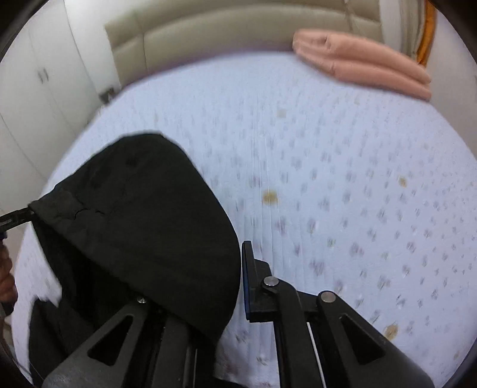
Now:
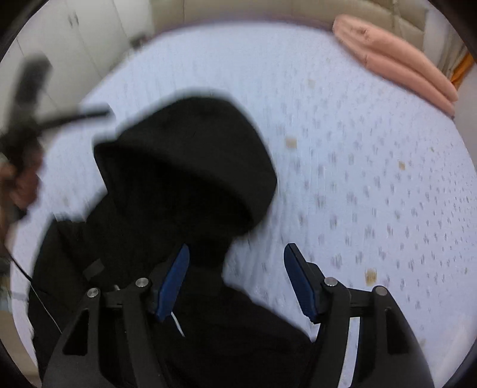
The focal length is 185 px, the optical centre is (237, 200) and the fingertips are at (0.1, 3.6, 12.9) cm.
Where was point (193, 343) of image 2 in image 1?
out of view
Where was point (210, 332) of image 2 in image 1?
out of view
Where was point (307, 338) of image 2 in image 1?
out of view
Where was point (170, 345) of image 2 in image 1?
out of view
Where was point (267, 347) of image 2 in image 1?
out of view
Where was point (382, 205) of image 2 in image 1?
[392, 243]
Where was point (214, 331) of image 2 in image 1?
out of view
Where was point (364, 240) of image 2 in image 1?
[379, 295]
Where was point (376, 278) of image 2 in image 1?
[398, 330]
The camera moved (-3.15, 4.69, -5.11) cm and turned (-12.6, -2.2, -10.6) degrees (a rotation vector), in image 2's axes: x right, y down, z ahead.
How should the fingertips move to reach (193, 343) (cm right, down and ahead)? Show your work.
In image 1: out of view, so can't triangulate
Estimated depth ≈ 16.1 cm
Right of the camera ≈ -5.1 cm
Down from the camera ≈ 16.6 cm
Offset = (right, down, depth) - fingertips = (-5.1, 16.6, 16.1) - (0.1, 3.6, 12.9) = (-5.2, 13.0, 3.2) cm
Between the fingers? no
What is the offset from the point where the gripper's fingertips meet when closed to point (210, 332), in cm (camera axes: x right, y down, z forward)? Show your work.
In image 1: out of view, so can't triangulate
Estimated depth ≈ 16.6 cm
Right of the camera ≈ -3.1 cm
Down from the camera ≈ 14.8 cm
Offset = (right, down, depth) - fingertips = (-3.1, 14.8, 16.6) - (0.1, 3.6, 12.9) = (-3.2, 11.2, 3.7) cm
Between the fingers? no
